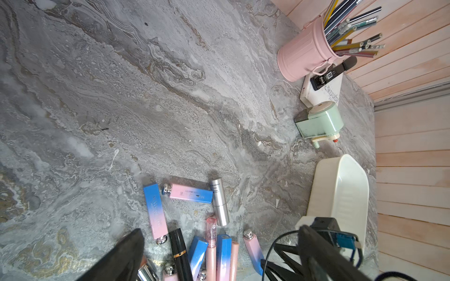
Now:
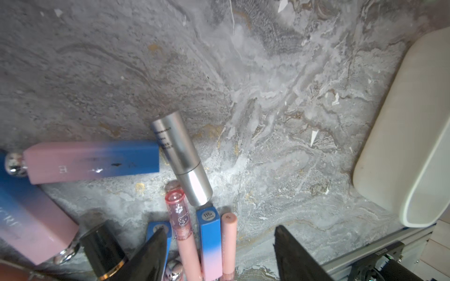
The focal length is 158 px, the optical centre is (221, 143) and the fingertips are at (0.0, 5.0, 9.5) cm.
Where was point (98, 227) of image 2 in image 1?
[175, 229]
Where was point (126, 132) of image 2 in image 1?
[197, 184]
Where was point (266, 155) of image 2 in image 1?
[253, 208]
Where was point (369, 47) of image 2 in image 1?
[298, 162]
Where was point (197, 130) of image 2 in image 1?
[224, 188]
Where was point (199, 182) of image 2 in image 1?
[224, 213]
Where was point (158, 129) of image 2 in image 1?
[213, 184]
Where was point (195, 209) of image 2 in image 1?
[220, 228]
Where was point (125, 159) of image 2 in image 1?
[201, 194]
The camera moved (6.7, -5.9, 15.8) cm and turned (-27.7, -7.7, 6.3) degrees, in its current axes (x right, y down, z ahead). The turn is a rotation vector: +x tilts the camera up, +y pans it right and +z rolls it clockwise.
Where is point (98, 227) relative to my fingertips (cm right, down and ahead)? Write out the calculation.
Same point in image 1: (175, 229)
Lens distortion: small
Corrected for the turn = (175, 229) rotated by (27.7, 7.7, -6.3) degrees = (206, 147)
Disparity in x = 206 - 98 = 108 px
Pixels from centre = 206 - 221 = -15 px
Depth = (focal length * move right - pixels from centre * move ahead) / disparity = (158 * 6.7 - (-15) * 15.8) / 108 = (1058.6 - (-237)) / 108 = 1295.6 / 108 = 12.0 cm
Right of the camera ~ -9.4 cm
Down from the camera ~ 5.9 cm
Offset = (right, down, depth) - fingertips = (-9.4, 5.9, 12.0) - (0.0, 5.0, 9.5) = (-9.4, 0.9, 2.5) cm
If I closed now, would that point be between the fingertips? no
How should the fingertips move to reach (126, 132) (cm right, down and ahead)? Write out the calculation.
Same point in image 1: (197, 184)
Lens distortion: small
Corrected for the turn = (197, 184) rotated by (27.7, 7.7, -6.3) degrees = (219, 107)
Disparity in x = 219 - 126 = 93 px
Pixels from centre = 219 - 221 = -2 px
Depth = (focal length * move right - pixels from centre * move ahead) / disparity = (158 * 6.7 - (-2) * 15.8) / 93 = (1058.6 - (-31.6)) / 93 = 1090.2 / 93 = 11.7 cm
Right of the camera = (x - centre x) * depth / focal length = (126 - 221) * 11.7 / 158 = -7.0 cm
Down from the camera = (y - centre y) * depth / focal length = (132 - 143) * 11.7 / 158 = -0.8 cm
Offset = (right, down, depth) - fingertips = (-7.0, -0.8, 11.7) - (0.0, 5.0, 9.5) = (-7.0, -5.8, 2.2) cm
If I closed now, would that point be between the fingertips? no
